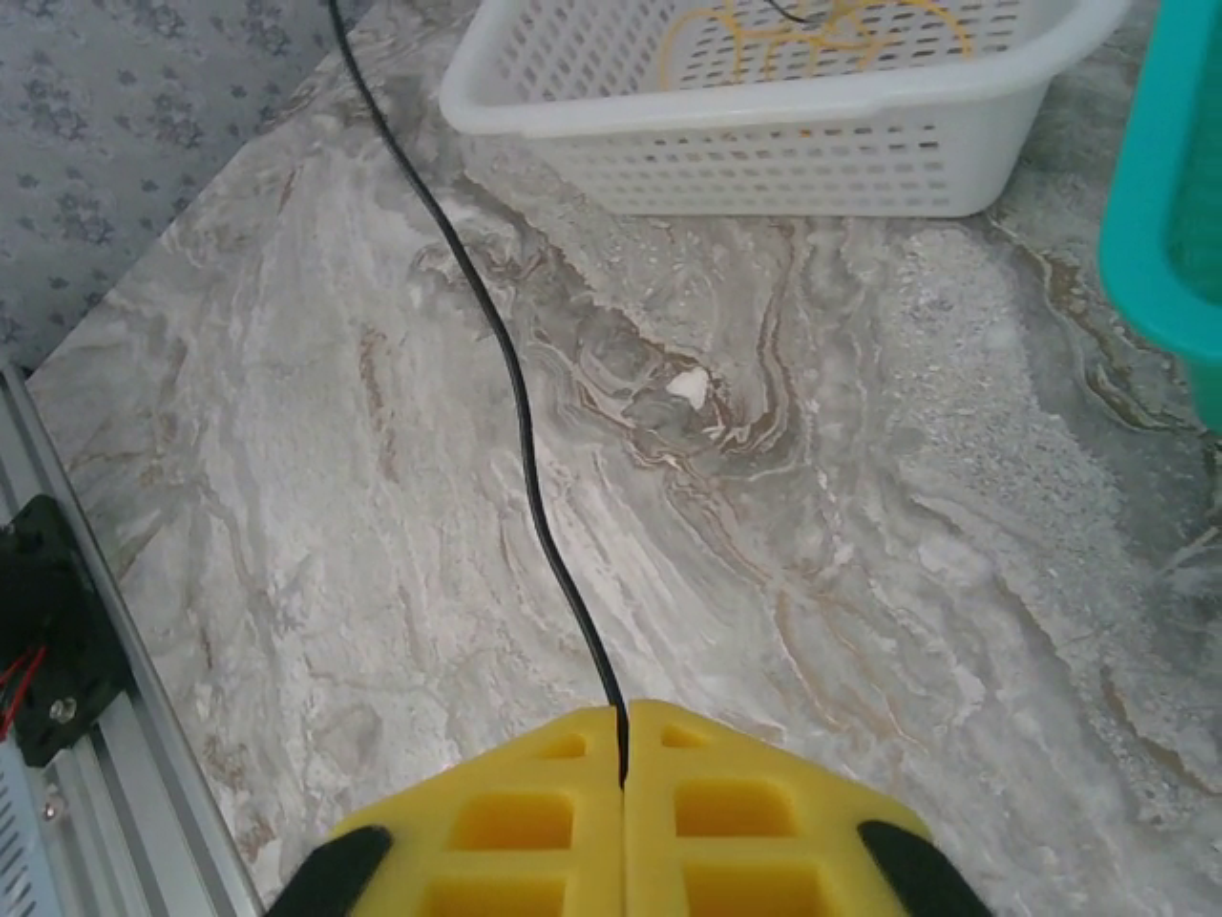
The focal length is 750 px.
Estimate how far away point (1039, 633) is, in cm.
24.0
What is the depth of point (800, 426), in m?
0.307
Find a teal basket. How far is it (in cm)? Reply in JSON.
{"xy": [1159, 256], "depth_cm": 17.0}
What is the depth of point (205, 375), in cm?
50.9
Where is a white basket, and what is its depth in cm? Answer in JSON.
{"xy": [913, 134], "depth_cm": 25.6}
